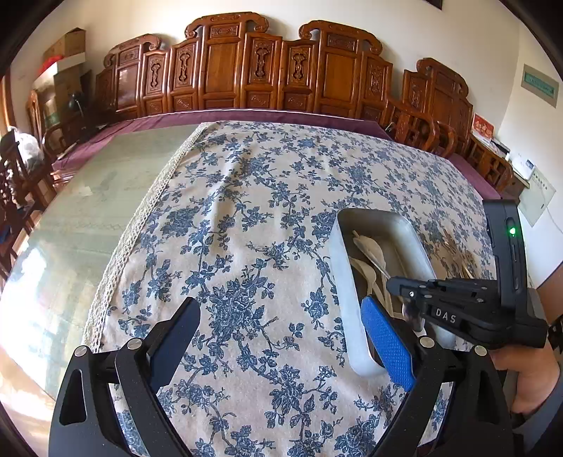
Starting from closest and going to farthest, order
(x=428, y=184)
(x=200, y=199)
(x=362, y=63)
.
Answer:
(x=200, y=199)
(x=428, y=184)
(x=362, y=63)

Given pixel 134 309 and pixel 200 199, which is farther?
pixel 200 199

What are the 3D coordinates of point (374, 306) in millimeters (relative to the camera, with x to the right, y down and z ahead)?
(49, 36, 104)

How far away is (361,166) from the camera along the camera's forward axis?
0.486 meters

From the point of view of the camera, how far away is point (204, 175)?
0.401 meters

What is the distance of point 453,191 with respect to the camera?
491mm

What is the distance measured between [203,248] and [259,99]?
1.171 meters

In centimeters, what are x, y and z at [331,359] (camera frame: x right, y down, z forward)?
(5.3, 12.8, 20.0)

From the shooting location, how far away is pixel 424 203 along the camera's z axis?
0.415 m

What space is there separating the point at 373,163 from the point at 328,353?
0.476m

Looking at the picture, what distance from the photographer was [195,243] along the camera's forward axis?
0.286 metres

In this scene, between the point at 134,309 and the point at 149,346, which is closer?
the point at 149,346

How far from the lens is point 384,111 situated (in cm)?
107.7

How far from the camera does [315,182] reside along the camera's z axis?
16.04 inches

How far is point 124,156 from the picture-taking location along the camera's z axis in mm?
459

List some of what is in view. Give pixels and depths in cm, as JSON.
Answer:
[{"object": "tray", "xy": [347, 316], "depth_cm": 21.7}, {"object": "blue-flowered cloth", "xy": [246, 246], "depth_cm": 29.2}]

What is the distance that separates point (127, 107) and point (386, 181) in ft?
5.380
